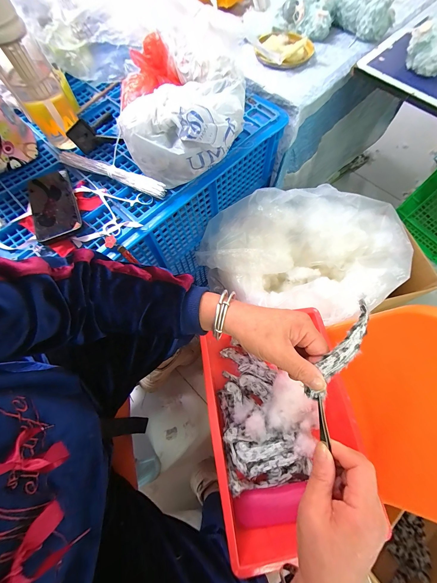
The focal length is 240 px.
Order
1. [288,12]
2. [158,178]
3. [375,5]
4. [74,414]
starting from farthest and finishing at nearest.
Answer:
[288,12] → [375,5] → [158,178] → [74,414]

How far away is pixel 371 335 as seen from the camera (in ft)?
1.300

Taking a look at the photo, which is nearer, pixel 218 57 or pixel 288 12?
pixel 218 57

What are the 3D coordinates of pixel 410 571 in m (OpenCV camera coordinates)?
(0.489, 0.711, 0.598)

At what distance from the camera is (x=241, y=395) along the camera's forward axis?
0.473 metres

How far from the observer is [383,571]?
0.615m

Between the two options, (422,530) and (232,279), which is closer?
(232,279)

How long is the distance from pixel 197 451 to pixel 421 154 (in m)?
1.627

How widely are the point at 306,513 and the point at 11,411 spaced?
297 millimetres

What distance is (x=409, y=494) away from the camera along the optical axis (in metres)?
0.365

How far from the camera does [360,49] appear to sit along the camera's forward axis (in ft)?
1.901

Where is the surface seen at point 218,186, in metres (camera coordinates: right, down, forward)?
(-0.001, -0.231, 0.518)

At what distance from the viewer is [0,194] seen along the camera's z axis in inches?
18.14

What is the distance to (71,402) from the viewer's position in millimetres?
318

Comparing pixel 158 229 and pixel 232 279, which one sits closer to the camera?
pixel 158 229

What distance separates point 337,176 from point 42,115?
3.589ft

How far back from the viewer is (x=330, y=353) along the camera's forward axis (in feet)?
0.833

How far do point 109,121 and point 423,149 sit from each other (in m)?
1.399

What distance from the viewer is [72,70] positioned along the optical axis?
55.7cm

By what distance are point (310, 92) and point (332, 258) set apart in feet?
1.273

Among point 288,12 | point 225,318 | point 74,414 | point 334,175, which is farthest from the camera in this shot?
point 334,175

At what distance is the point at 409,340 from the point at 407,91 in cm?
51.4

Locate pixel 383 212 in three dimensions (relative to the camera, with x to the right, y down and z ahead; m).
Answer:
(0.436, -0.209, 0.622)
